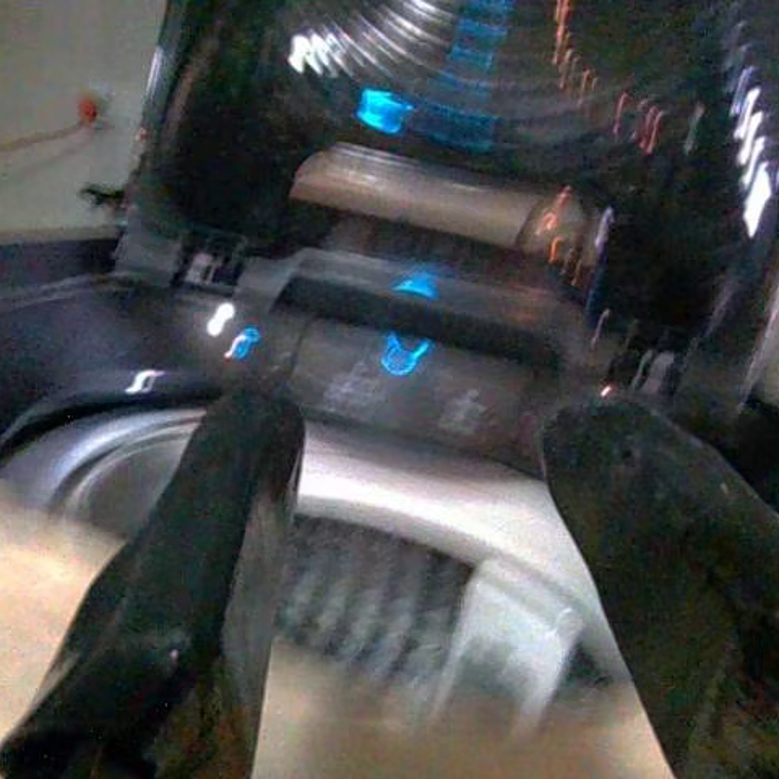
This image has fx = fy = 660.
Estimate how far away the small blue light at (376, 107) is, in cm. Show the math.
Actual size: about 3.8 cm
Endpoints: (360, 99), (404, 121)
Apparent size = sqrt((404 - 360)^2 + (121 - 99)^2) = 49 px
Depth = focal length * actual size / apparent size = 660 * 3.8 / 49 = 51.2 cm
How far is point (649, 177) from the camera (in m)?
0.495
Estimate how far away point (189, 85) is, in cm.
51.7
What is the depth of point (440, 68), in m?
0.494
